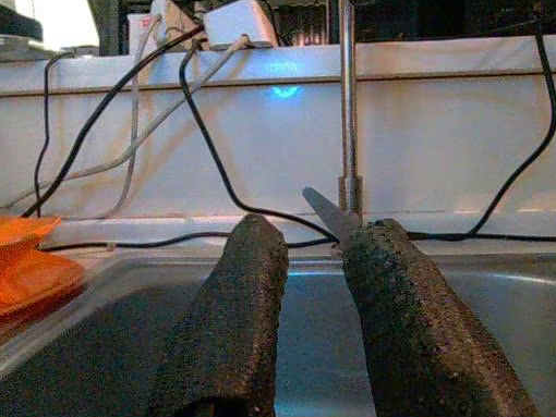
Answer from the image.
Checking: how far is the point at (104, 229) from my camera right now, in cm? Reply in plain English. The point at (104, 229) sits 55.6 centimetres from the camera.
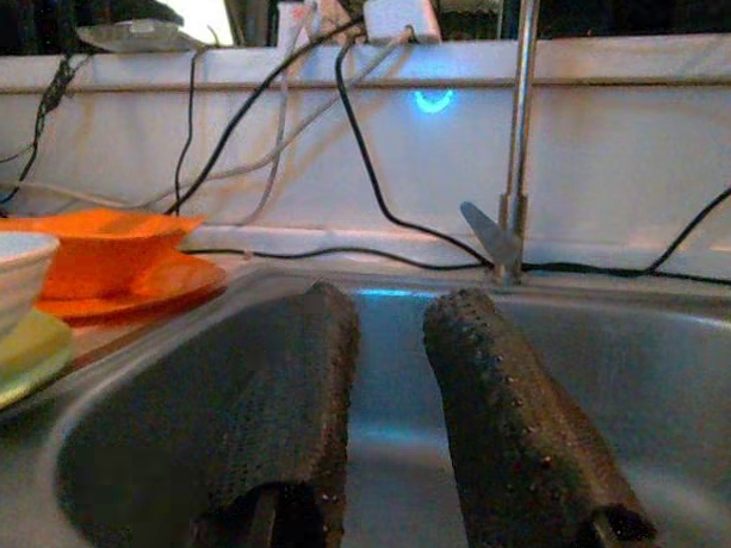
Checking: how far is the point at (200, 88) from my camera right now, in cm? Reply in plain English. The point at (200, 88) sits 54.3 centimetres from the camera.
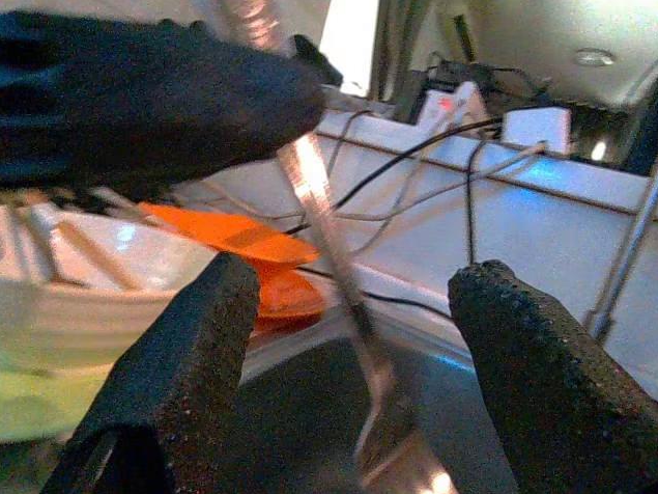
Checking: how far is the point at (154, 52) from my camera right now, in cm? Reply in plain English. The point at (154, 52) sits 7.6 centimetres from the camera.
